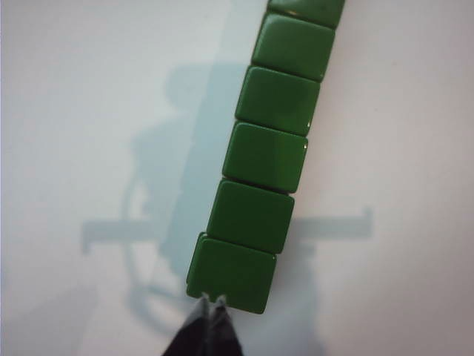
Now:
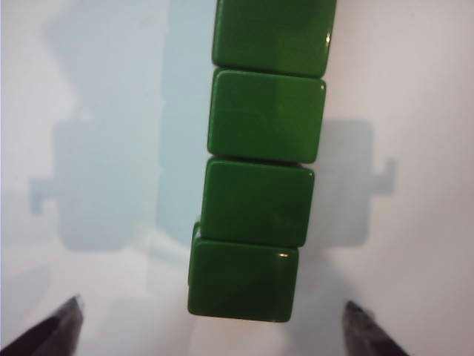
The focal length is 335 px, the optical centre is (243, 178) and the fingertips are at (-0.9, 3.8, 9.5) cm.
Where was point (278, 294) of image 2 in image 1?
[257, 289]
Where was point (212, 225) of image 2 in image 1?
[216, 227]
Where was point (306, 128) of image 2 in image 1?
[292, 168]
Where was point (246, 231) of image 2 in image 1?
[240, 236]
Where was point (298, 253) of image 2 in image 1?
[275, 259]
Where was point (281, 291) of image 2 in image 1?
[260, 286]
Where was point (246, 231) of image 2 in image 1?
[240, 235]
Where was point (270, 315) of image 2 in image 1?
[250, 305]
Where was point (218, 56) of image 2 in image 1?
[239, 113]
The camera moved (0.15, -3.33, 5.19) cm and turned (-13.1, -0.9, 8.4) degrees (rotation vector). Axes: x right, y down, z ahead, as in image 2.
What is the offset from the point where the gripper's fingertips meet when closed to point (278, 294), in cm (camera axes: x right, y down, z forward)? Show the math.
Match in image 1: (257, 289)
Lens distortion: small
Without the rotation = (257, 289) rotated by (13.1, 0.9, -8.4) degrees = (271, 206)
Disparity in y = 206 - 294 = -88 px
Pixels from centre = 206 - 178 = 28 px
Depth = (focal length · move down - pixels from centre · move ahead) / disparity = (335 · (-3.33) - 28 · 5.19) / (-88) = (-1115.55 - 145.32) / (-88) = -1260.87 / (-88) = 14.3 cm
Right of the camera = (x - centre x) · depth / focal length = (278 - 243) · 14.3 / 335 = 1.5 cm
Down from the camera = (y - centre y) · depth / focal length = (294 - 178) · 14.3 / 335 = 5.0 cm
Offset = (right, down, depth) - fingertips = (1.5, 5.0, 14.3) - (-0.9, 3.8, 9.5) = (2.4, 1.2, 4.8) cm
Between the fingers? no
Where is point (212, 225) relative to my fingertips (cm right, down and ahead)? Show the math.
Match in image 1: (216, 227)
Lens distortion: small
Without the rotation = (216, 227) rotated by (13.1, 0.9, -8.4) degrees = (223, 153)
Disparity in y = 153 - 225 = -72 px
Pixels from centre = 153 - 178 = -25 px
Depth = (focal length · move down - pixels from centre · move ahead) / disparity = (335 · (-3.33) - (-25) · 5.19) / (-72) = (-1115.55 - (-129.75)) / (-72) = -985.8 / (-72) = 13.7 cm
Right of the camera = (x - centre x) · depth / focal length = (212 - 243) · 13.7 / 335 = -1.3 cm
Down from the camera = (y - centre y) · depth / focal length = (225 - 178) · 13.7 / 335 = 1.9 cm
Offset = (right, down, depth) - fingertips = (-1.3, 1.9, 13.7) - (-0.9, 3.8, 9.5) = (-0.4, -1.9, 4.2) cm
Between the fingers? no
